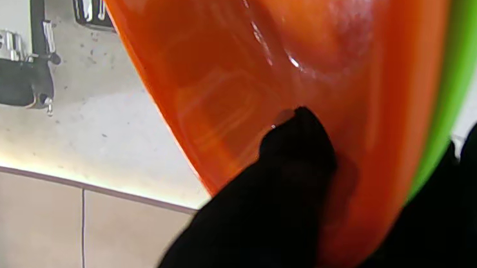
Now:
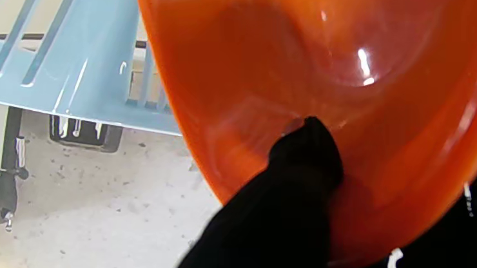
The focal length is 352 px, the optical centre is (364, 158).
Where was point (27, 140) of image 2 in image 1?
[54, 24]
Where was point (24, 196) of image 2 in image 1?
[59, 82]
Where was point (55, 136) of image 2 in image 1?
[81, 19]
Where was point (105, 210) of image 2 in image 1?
[139, 95]
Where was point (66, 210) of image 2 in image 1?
[102, 95]
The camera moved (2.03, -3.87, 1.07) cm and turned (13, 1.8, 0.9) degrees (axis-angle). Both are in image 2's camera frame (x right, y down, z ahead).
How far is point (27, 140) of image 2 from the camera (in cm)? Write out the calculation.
Same point in image 1: (54, 24)
Lens distortion: too large to triangulate
Depth ~ 42.7 cm
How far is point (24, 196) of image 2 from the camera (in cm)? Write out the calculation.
Same point in image 1: (59, 82)
Lens distortion: too large to triangulate
Depth ~ 43.1 cm
